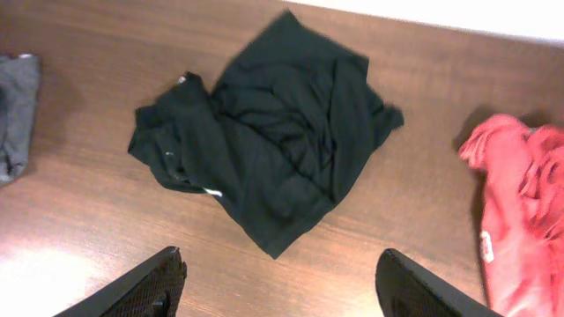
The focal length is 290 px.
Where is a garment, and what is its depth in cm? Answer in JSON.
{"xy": [18, 69], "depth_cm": 56.3}
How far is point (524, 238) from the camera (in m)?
0.400
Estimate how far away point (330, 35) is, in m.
0.546
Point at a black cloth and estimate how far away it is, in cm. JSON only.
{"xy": [269, 141], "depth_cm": 47.9}
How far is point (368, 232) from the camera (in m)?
0.454
